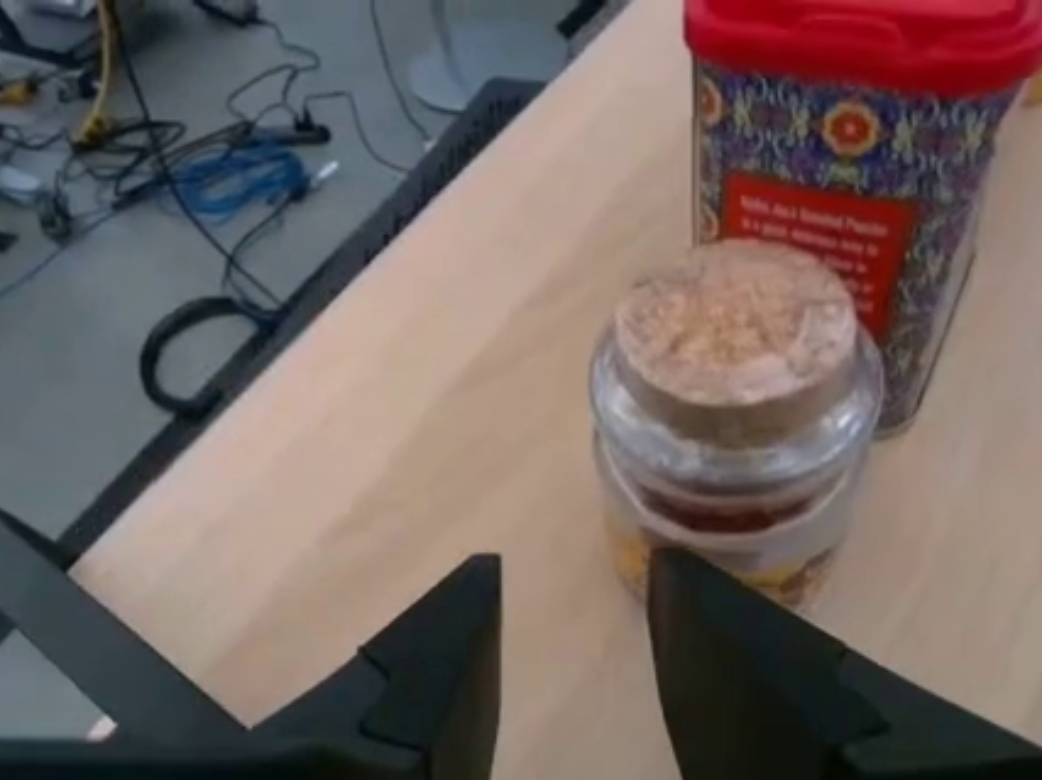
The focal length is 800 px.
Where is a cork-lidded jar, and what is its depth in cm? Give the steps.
Pixel: (737, 363)
Edge pixels: (593, 409), (871, 428)
Apparent span = sqrt((871 - 593)^2 + (428 - 409)^2) = 279 px
Real span ≈ 3.8 cm
Depth = focal length * real span / apparent span = 800 * 3.8 / 279 = 10.9 cm
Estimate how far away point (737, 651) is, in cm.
7.4
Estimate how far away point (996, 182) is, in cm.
19.2
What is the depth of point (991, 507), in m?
0.145
